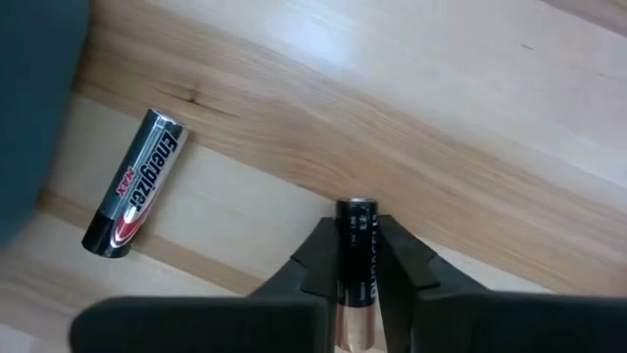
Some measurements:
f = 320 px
(1) If the silver battery at <136, 183> and the black-and-copper battery at <357, 265> swapped places, on which side of the silver battery at <136, 183> would the black-and-copper battery at <357, 265> then be in the image, right or left?
Solution: left
(2) Treating the picture as a map oriented with south at the top, which is further south: the black-and-copper battery at <357, 265> or the silver battery at <136, 183>?
Solution: the silver battery
(3) If the image were rotated 90 degrees clockwise, would the silver battery at <136, 183> be below or above the black-and-copper battery at <357, 265>?
Solution: above
(4) Calling sorted(objects, key=lambda o: o.y) on pixel coordinates with y pointing down, which is first, the black-and-copper battery at <357, 265> or the silver battery at <136, 183>?
Solution: the silver battery
